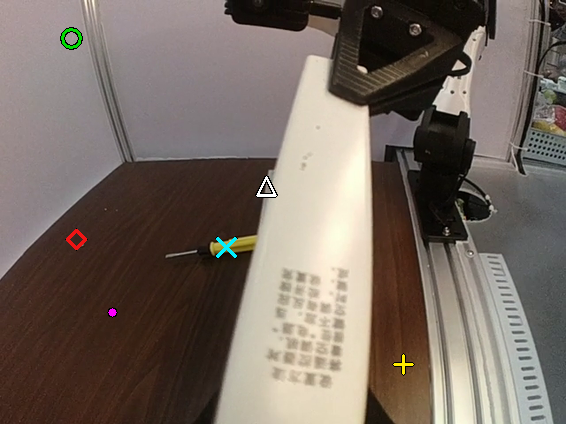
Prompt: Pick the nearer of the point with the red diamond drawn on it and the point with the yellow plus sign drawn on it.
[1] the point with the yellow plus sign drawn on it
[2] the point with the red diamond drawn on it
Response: [1] the point with the yellow plus sign drawn on it

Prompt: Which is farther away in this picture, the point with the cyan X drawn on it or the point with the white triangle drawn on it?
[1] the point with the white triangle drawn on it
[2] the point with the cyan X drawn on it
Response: [1] the point with the white triangle drawn on it

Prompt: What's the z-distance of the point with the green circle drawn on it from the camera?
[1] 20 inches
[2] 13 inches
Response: [1] 20 inches

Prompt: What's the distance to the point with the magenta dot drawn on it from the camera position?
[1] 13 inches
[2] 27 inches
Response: [1] 13 inches

